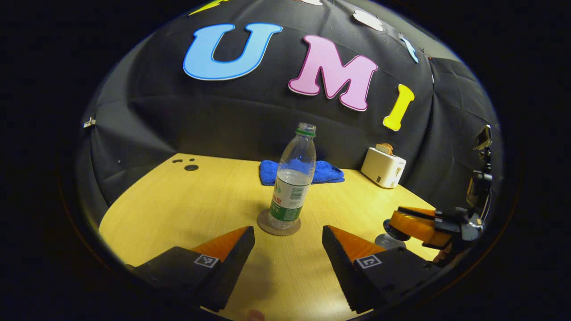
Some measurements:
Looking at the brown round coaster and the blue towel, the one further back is the blue towel.
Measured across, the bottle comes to 5.8 centimeters.
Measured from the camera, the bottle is 21.8 centimeters away.
